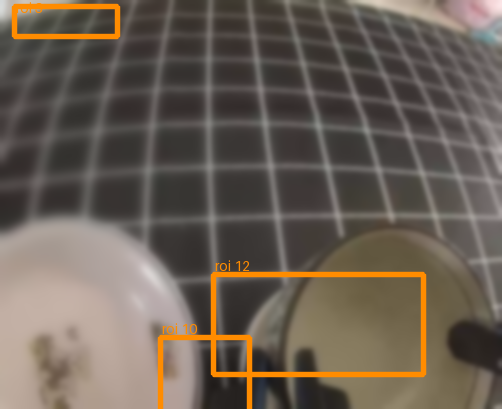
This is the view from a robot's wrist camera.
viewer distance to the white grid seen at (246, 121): 295 mm
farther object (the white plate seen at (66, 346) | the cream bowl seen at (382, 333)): the white plate
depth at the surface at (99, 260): 198 mm
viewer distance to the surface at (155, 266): 201 mm
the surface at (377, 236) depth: 158 mm
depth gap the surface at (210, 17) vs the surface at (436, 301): 210 mm
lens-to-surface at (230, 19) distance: 371 mm
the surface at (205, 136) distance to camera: 282 mm
